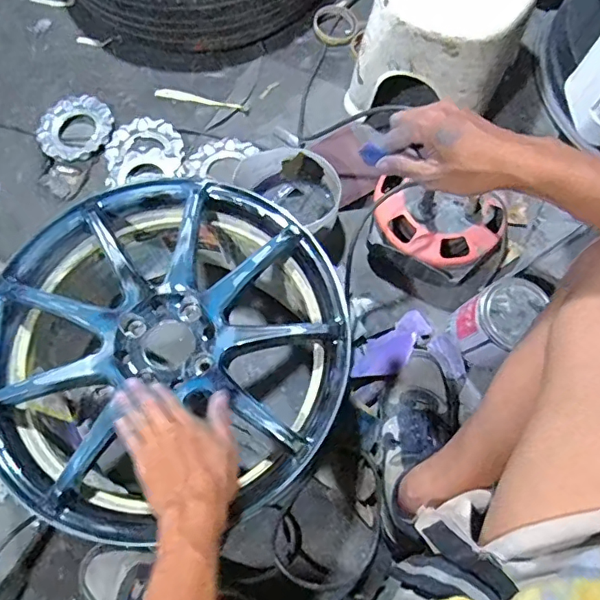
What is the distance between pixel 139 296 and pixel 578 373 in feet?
1.589

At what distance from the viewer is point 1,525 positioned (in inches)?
28.29

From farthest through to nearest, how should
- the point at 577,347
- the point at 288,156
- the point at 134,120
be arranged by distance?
the point at 134,120
the point at 288,156
the point at 577,347

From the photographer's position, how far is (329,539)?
70.0 centimetres

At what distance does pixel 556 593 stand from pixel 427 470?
268mm

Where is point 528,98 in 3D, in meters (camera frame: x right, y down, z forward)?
(0.410, -0.362, 0.931)

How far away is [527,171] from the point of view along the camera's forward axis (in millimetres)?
411

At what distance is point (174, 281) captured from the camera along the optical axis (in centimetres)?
64.4

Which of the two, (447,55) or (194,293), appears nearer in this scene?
(194,293)

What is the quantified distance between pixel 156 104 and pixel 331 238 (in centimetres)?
42.1

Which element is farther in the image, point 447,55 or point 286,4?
point 286,4

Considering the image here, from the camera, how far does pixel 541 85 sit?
92.4 centimetres

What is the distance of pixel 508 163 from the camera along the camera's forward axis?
421mm

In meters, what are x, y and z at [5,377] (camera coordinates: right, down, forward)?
(-0.351, 0.092, 0.618)

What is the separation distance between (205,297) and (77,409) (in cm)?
28.6

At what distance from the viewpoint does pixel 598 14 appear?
77.4 cm

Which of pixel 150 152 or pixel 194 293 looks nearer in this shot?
pixel 194 293

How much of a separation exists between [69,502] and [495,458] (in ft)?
1.492

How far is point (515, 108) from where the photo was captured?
3.048ft

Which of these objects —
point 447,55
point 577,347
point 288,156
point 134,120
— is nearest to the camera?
point 577,347

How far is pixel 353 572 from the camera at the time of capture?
2.244ft

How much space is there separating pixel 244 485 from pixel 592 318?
1.279 feet

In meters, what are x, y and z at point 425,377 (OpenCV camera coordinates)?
(0.180, 0.111, 0.745)
